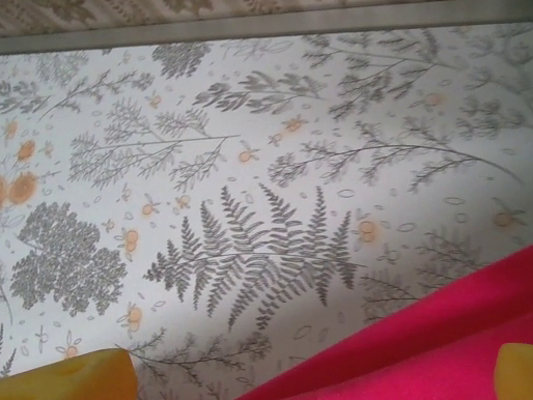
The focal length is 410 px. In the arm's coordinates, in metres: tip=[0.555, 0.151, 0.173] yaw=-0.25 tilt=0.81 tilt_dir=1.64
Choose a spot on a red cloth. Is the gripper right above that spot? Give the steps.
Red cloth: pixel (402, 390)
Going straight down, the gripper lands at: (385, 354)
Offset right in the image ≈ 0.010 m
Offset up in the image ≈ -0.013 m
Image right, in the arm's axes = (cos(yaw), sin(yaw)) = (cos(-0.25), sin(-0.25)) = (0.969, -0.247)
Image up, in the arm's axes = (-sin(yaw), cos(yaw)) = (0.247, 0.969)
Move = offset right · image right + offset up · image up = 0.010 · (0.969, -0.247) + (-0.013) · (0.247, 0.969) = (0.006, -0.015) m
Target = tip + move = (0.555, 0.151) + (0.006, -0.015) = (0.561, 0.136) m
Length of the move = √(0.006² + (-0.015)²) = 0.016 m
Lined up (within 0.02 m)? 0.016 < 0.02, so yes
